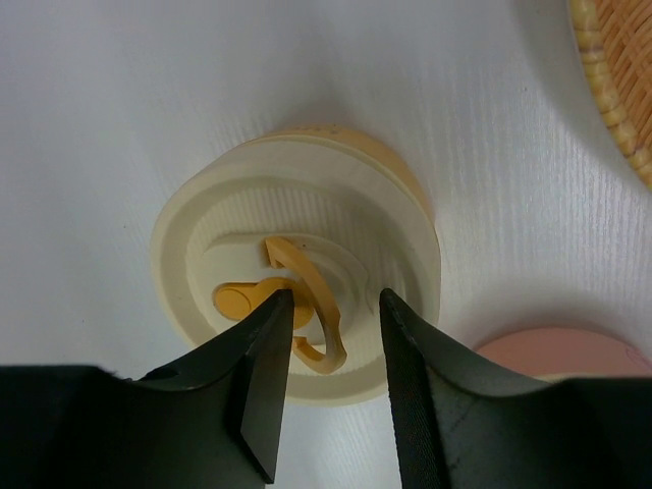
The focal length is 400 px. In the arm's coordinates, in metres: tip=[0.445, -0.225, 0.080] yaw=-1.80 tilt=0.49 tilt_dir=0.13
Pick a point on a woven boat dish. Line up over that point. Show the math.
Woven boat dish: pixel (612, 28)
Going straight down, the gripper lands at: (333, 296)
Offset right in the picture ≈ 0.086 m
Offset up in the picture ≈ 0.089 m
Picture right, in the arm's axes = (cos(yaw), sin(yaw)) = (cos(-1.80), sin(-1.80)) = (-0.227, -0.974)
Picture up, in the arm's axes = (-sin(yaw), cos(yaw)) = (0.974, -0.227)
Move = offset right × picture right + offset up × picture up = 0.086 × (-0.227, -0.974) + 0.089 × (0.974, -0.227) = (0.067, -0.104) m
Goal = tip + move = (0.445, -0.225) + (0.067, -0.104) = (0.512, -0.329) m
Length of the move = √(0.067² + (-0.104)²) = 0.124 m
Already lined up (within 0.02 m)? 0.124 ≥ 0.02, so no
